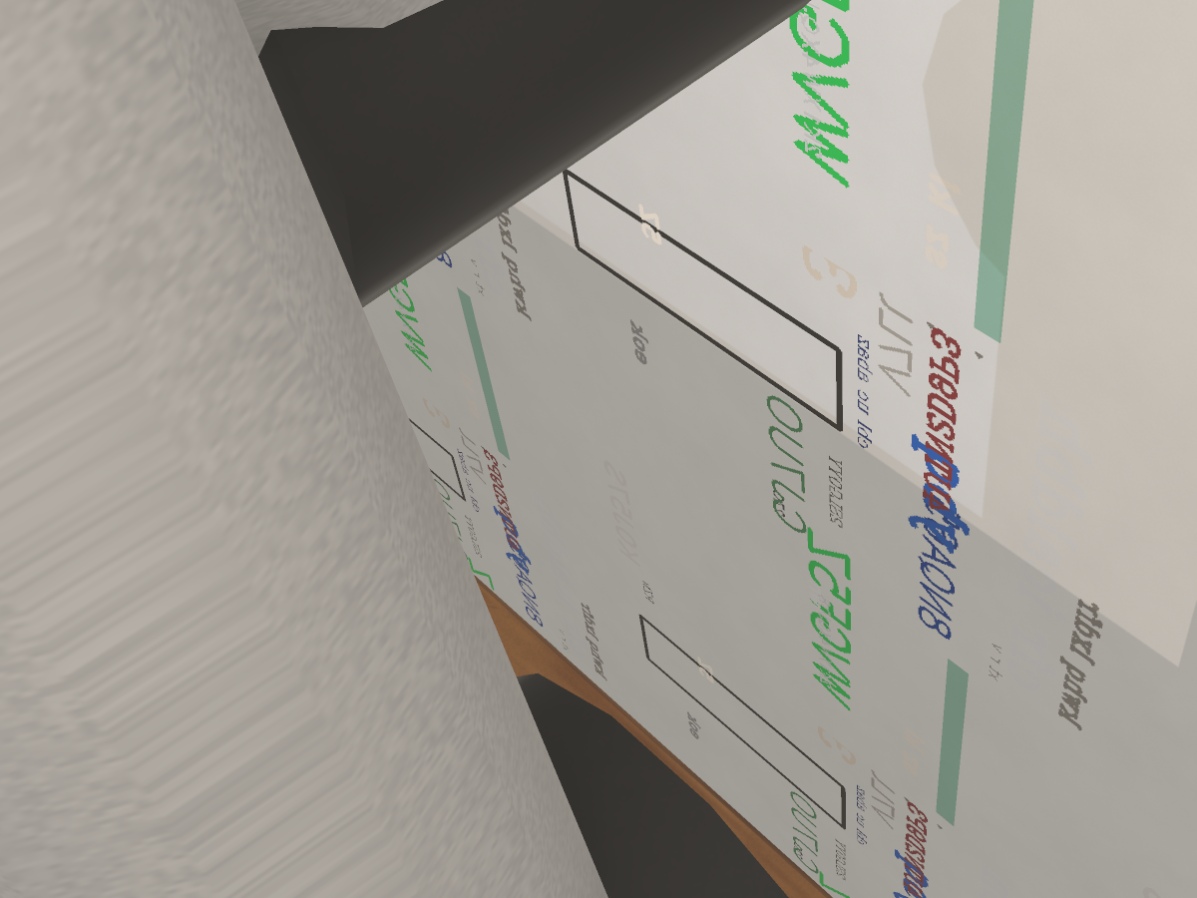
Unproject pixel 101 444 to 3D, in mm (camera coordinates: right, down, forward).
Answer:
(-35, 0, 118)

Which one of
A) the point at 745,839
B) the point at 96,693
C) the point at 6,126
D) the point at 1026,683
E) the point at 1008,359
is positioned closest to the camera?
the point at 6,126

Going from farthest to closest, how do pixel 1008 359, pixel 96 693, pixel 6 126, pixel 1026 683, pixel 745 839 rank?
pixel 1026 683 > pixel 1008 359 > pixel 745 839 > pixel 96 693 > pixel 6 126

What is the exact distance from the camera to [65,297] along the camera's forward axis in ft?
0.367

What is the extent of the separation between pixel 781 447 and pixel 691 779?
0.259m

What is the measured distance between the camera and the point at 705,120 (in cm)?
61.2

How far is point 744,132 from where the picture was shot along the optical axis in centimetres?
59.7

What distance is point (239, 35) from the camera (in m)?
0.128

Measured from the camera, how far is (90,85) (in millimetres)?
110

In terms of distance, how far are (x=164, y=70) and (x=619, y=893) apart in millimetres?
131

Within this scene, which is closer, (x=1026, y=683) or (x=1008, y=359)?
(x=1008, y=359)

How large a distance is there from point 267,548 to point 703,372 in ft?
1.988

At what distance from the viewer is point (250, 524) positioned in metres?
0.131

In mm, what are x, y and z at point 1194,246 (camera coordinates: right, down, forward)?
(164, -56, 459)

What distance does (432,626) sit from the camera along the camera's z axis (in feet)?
0.510

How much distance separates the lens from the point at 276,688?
0.138 metres

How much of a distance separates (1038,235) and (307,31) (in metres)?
0.366

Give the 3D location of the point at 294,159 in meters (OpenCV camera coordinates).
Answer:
(-0.025, -0.024, 0.136)

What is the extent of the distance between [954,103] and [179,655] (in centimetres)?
41.3

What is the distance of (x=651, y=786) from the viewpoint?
0.220 metres

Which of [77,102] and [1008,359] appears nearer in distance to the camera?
[77,102]

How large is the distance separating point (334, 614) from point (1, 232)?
0.047 metres
